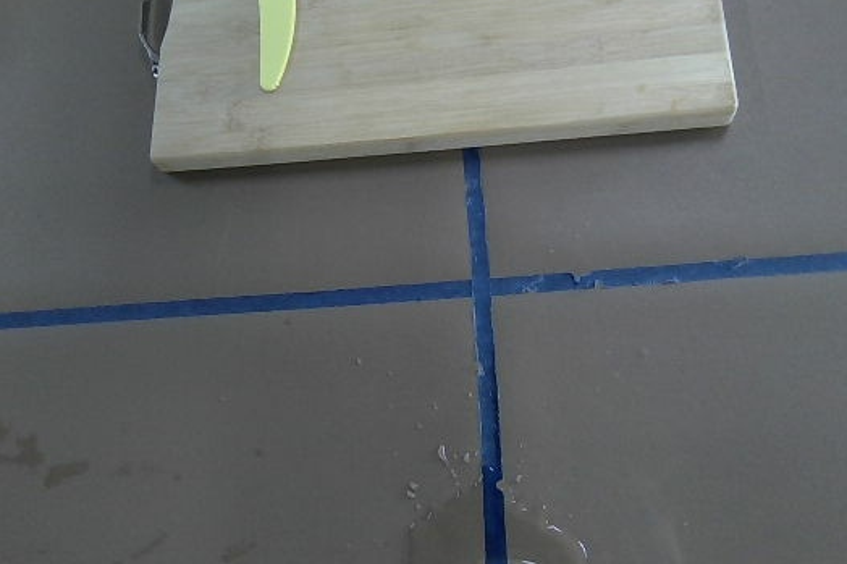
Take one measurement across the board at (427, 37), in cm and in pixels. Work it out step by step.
Real size: about 32.7 cm
Opposite edges: (165, 37), (726, 37)
Apparent size = 726 - 165 = 561 px
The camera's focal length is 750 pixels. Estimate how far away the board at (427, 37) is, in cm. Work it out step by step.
Depth = focal length * real size / apparent size = 750 * 32.7 / 561 = 43.7 cm
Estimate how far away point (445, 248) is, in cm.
41.3
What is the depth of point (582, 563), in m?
0.358
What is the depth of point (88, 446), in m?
0.411
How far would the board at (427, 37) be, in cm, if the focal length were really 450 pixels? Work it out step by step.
Depth = focal length * real size / apparent size = 450 * 32.7 / 561 = 26.2 cm
